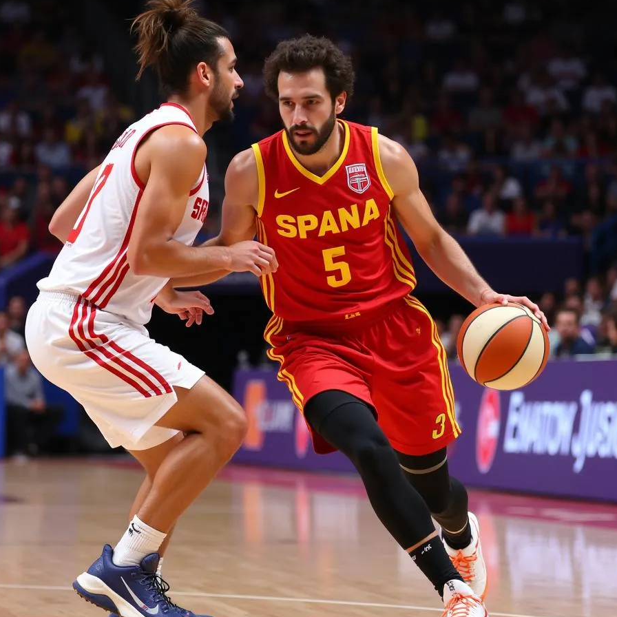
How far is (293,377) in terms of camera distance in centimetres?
507

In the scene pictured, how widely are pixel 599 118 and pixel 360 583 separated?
1535 cm

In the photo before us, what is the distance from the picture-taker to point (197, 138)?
15.3 feet

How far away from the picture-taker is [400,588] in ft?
20.4

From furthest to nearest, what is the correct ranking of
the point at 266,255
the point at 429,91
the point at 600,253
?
the point at 429,91 → the point at 600,253 → the point at 266,255

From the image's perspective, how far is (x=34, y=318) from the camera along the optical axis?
483 centimetres

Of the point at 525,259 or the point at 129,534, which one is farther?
the point at 525,259

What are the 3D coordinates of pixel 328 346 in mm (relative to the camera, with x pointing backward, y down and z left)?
(-5119, 149, -76)

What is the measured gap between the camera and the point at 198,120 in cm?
494

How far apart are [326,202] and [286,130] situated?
318mm

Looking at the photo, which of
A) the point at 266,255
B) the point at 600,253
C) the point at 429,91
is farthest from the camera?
the point at 429,91

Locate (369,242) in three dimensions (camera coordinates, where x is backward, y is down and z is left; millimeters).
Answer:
(-5244, -262, -242)

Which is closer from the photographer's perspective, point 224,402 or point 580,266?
point 224,402

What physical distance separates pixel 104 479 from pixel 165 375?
935cm

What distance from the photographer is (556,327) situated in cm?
1381

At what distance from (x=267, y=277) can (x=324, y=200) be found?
380 millimetres

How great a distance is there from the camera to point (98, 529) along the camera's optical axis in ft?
29.2

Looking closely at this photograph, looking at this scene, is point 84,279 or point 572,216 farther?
point 572,216

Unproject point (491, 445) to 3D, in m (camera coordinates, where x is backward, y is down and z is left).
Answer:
(-12.03, 1.26, -1.67)

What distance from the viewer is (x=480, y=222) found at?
58.6 feet

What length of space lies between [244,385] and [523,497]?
236 inches

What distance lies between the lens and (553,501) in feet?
36.4

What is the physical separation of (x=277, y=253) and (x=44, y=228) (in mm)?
12902
